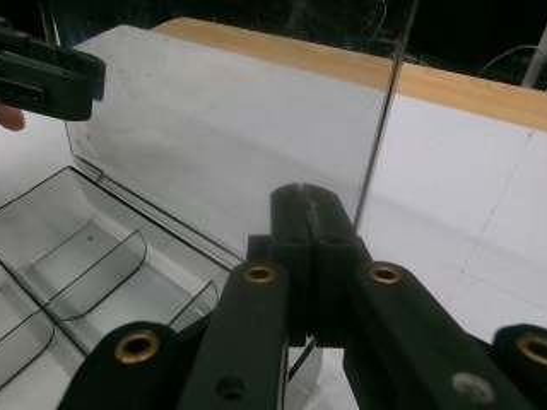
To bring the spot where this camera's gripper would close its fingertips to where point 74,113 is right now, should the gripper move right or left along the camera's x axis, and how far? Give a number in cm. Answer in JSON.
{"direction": "left", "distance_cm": 10.0}

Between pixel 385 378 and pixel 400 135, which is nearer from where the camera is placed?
pixel 385 378

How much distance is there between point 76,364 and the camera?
0.588 ft

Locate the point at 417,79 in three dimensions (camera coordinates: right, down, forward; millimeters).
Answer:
(144, -125, 369)

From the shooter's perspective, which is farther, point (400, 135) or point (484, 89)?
point (484, 89)

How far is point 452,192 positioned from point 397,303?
0.656 ft

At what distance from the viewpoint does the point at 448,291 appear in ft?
0.625

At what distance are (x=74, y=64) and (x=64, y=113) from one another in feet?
0.095

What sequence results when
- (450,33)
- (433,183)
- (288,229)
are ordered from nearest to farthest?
(288,229) → (433,183) → (450,33)

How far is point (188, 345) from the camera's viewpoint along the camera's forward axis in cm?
6.2

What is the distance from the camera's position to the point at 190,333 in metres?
0.065

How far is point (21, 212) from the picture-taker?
20.8cm

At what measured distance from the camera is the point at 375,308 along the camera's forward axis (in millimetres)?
63

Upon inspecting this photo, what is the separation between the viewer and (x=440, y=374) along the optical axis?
4.8cm

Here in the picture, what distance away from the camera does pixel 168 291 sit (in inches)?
8.03

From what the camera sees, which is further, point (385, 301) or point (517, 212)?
point (517, 212)

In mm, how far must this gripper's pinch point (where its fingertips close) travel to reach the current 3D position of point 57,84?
128

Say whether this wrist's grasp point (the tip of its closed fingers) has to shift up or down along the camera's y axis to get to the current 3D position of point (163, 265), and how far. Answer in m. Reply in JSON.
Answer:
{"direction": "down", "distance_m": 0.028}

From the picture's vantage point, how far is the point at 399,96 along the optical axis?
1.058ft

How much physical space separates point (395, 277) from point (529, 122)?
1.017ft

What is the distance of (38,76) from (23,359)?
0.134 m

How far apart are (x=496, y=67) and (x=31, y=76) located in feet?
5.188

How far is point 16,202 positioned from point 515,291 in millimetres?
269

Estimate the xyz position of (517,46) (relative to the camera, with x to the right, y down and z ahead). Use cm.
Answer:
(83.4, -54.2, 126.7)

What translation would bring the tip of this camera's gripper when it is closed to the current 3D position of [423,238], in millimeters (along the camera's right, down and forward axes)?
(78, 13, 103)

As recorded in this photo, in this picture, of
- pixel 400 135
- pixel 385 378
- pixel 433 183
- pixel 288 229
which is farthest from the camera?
pixel 400 135

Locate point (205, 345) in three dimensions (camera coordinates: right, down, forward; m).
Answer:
(-0.010, 0.021, 0.055)
